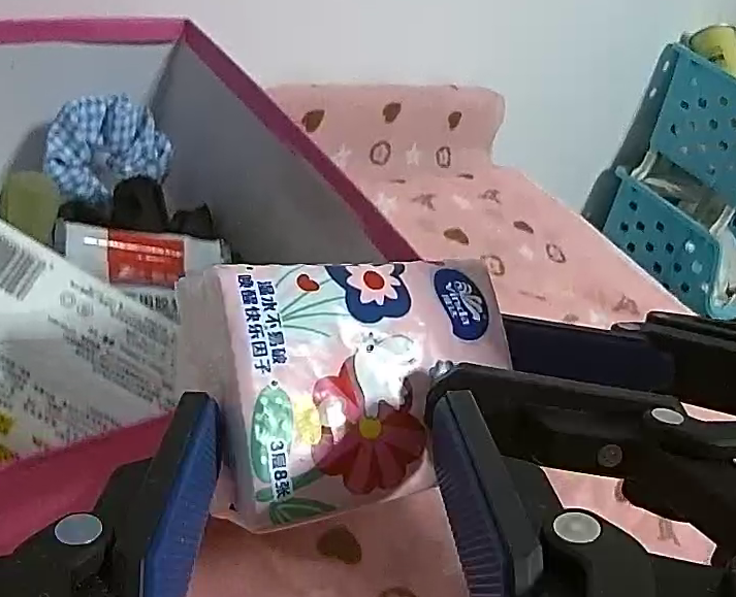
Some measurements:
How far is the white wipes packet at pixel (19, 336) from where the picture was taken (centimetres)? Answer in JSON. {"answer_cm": 20.1}
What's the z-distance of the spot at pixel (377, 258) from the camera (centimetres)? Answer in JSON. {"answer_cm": 25.8}
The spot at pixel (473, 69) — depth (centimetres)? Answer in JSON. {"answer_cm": 58.3}
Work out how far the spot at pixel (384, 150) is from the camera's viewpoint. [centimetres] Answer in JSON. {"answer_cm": 52.5}
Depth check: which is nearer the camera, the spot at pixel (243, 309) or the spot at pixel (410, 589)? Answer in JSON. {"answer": "spot at pixel (243, 309)"}
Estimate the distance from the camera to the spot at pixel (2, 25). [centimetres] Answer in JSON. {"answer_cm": 26.5}
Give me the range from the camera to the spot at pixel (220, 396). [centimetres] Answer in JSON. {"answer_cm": 11.4}
